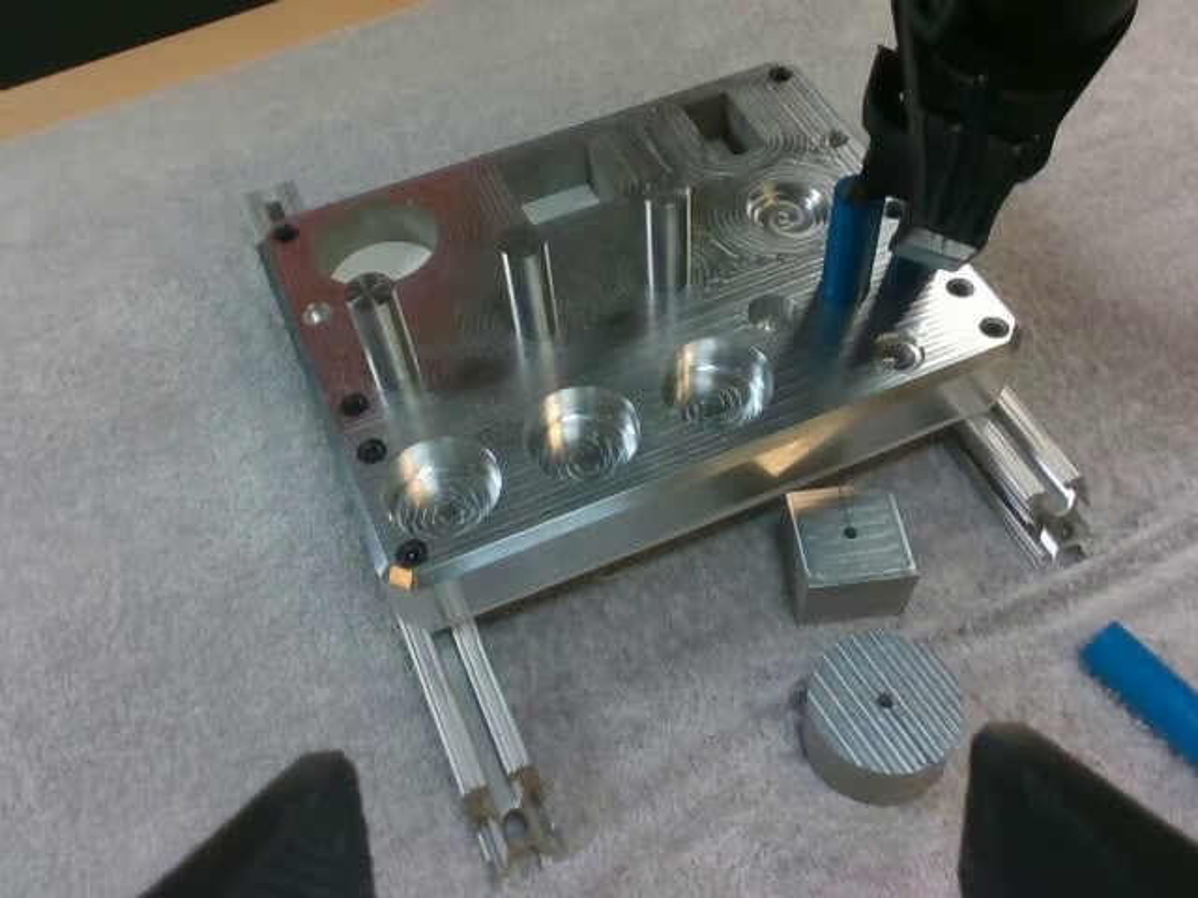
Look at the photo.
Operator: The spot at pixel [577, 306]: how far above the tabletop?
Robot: about 2.3 inches
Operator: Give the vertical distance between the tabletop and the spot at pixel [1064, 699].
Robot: about 0.0 inches
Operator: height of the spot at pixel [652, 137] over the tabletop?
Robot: about 2.3 inches
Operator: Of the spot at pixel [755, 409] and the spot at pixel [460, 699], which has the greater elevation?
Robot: the spot at pixel [755, 409]
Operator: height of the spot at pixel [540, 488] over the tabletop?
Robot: about 2.2 inches
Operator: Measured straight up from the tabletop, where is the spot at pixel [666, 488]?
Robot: about 2.0 inches
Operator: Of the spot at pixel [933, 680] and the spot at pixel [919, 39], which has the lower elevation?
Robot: the spot at pixel [933, 680]
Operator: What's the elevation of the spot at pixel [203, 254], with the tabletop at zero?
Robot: about 0.0 inches
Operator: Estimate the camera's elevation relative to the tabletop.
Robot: about 14.8 inches
